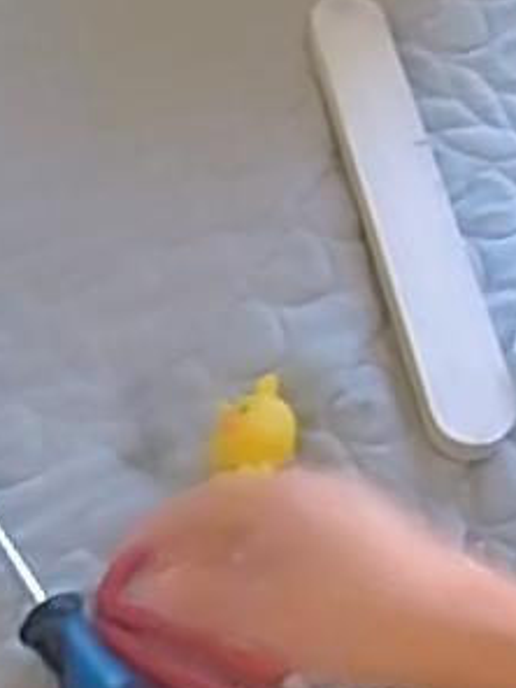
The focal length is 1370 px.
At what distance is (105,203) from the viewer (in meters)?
0.684

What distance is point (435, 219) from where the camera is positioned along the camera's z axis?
645 millimetres

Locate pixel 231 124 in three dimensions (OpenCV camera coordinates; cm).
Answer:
(-1.4, -11.3, 70.0)

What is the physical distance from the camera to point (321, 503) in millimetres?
409

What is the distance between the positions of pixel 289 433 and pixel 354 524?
0.200 metres

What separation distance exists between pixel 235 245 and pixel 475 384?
139 millimetres

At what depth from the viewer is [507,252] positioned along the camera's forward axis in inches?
26.13

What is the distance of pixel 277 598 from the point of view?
412 mm

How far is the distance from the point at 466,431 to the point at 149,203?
198 millimetres

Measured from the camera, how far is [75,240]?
674 mm

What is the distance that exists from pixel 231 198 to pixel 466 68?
0.144 m

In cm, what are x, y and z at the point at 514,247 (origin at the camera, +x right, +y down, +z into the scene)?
(12.6, -4.7, 66.5)

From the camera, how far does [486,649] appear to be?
1.234 ft

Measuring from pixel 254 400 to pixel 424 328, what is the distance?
8.5 cm

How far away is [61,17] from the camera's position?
2.369 feet

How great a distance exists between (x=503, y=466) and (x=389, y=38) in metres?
0.227

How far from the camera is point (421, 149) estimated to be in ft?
2.168

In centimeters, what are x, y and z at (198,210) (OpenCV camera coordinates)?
(-2.9, -6.7, 68.1)
